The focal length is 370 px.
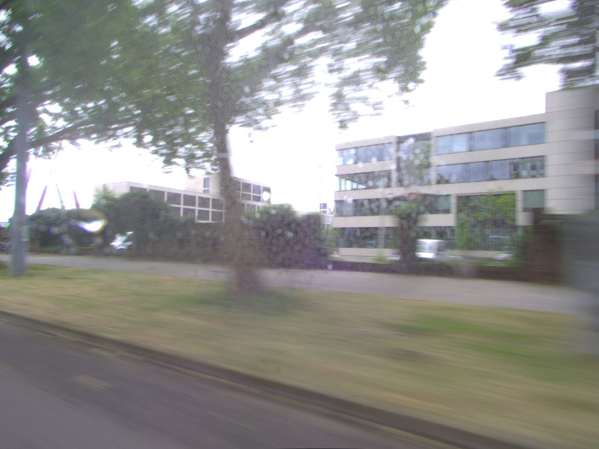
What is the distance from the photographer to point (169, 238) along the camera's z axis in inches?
932

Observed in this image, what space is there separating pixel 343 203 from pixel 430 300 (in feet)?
154

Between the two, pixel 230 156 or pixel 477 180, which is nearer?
pixel 230 156

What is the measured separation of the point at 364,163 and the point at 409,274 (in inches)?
1598

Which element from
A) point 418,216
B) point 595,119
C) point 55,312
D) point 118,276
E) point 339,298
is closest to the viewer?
point 595,119

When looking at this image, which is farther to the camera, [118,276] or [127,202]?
[127,202]

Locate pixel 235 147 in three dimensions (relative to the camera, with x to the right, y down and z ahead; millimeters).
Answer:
(-1408, -1645, 8280)

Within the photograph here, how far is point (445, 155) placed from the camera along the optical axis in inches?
1851

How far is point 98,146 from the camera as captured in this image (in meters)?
25.7

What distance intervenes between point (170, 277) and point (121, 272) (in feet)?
9.46

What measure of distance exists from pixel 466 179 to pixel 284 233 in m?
41.1

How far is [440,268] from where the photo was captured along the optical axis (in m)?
14.1

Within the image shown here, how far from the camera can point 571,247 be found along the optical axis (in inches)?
465

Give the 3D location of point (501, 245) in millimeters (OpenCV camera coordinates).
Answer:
(24604, 2435, 43500)

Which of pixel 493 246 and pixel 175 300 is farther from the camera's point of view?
pixel 493 246

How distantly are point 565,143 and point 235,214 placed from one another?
45253 millimetres

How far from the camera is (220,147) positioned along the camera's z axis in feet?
26.7

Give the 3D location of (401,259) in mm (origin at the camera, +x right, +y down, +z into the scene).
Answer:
(4243, 1386, 14989)

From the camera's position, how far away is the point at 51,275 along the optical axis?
14.1m

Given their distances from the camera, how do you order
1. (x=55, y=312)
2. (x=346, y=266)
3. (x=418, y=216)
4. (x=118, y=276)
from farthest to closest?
(x=346, y=266) → (x=418, y=216) → (x=118, y=276) → (x=55, y=312)

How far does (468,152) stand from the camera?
4543 cm

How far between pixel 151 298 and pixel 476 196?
148ft

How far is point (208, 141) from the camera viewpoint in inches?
320
